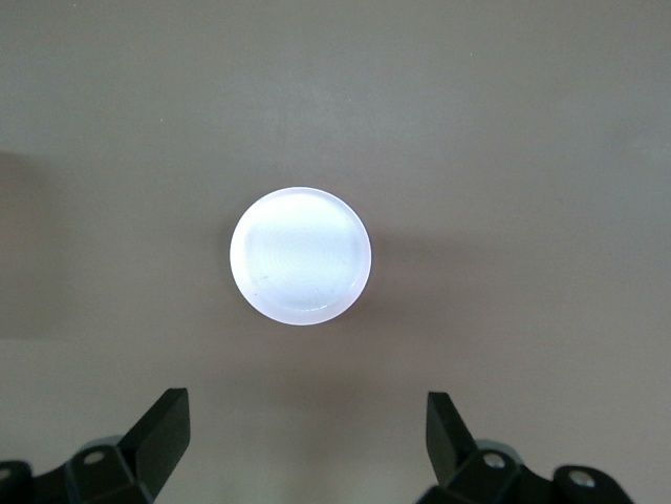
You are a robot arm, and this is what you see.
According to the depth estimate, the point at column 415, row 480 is 24 in from the camera.
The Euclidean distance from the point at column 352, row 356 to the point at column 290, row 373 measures 4 in.
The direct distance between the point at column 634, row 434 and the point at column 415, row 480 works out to 13 in.
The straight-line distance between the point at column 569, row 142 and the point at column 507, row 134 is 3 in.
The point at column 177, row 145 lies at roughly 21 in from the camera.
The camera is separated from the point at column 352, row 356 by 23 in.
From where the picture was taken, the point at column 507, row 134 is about 21 in away.
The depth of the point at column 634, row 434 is 24 in.
